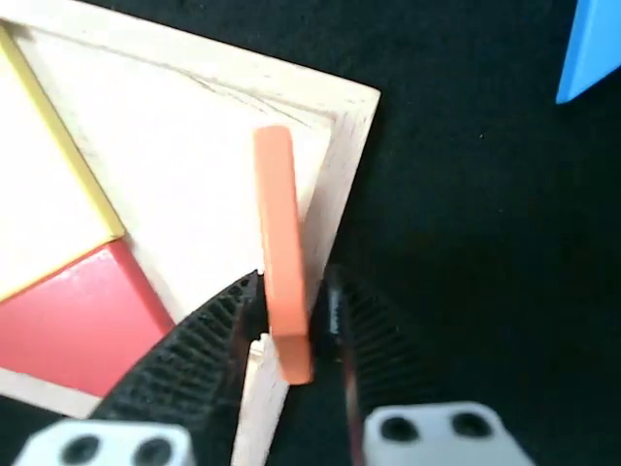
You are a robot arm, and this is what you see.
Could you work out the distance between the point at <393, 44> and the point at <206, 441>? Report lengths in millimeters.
110 millimeters
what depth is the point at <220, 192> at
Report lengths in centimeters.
13.5 centimeters
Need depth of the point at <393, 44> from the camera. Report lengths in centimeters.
12.6 centimeters
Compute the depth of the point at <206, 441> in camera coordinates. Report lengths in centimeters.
7.8 centimeters
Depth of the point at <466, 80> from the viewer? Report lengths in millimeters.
126 millimeters
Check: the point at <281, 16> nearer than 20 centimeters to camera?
Yes
